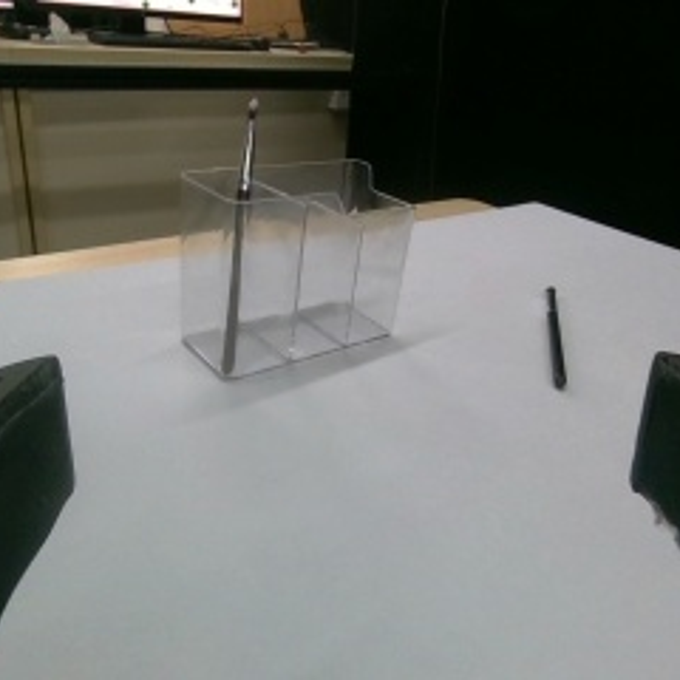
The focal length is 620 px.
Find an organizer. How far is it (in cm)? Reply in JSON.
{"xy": [315, 236], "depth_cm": 32.3}
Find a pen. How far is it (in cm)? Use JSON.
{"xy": [553, 315], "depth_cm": 43.6}
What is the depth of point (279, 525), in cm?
24.8
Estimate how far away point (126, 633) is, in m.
0.200
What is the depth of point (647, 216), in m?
1.109
